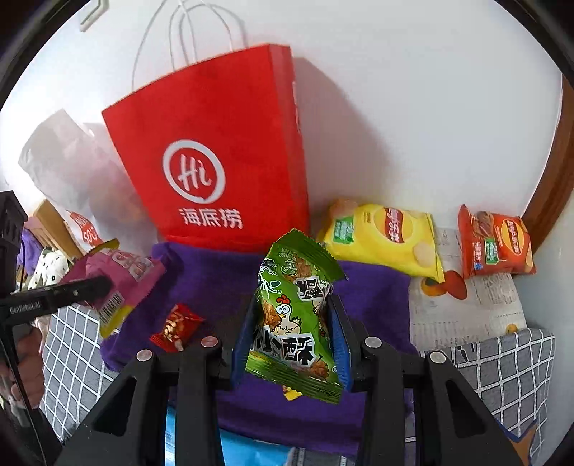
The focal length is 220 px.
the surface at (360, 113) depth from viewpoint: 9.3 inches
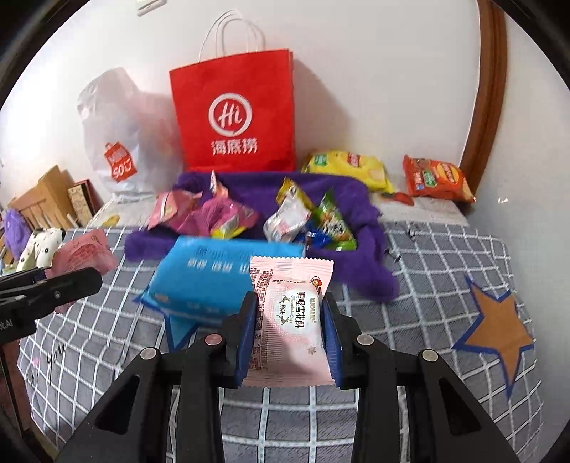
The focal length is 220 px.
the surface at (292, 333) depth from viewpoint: 3.8 inches
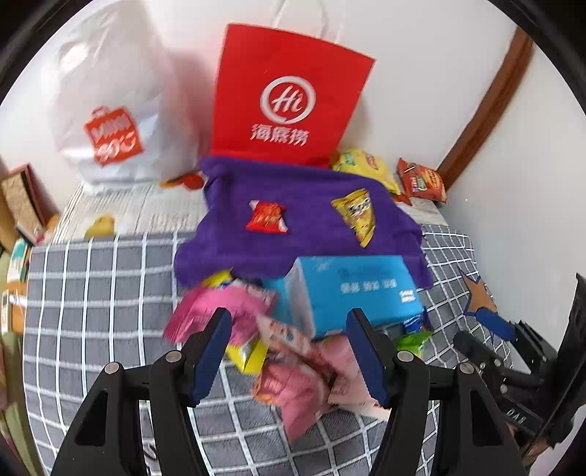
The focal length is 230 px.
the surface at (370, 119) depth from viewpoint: 17.4 inches
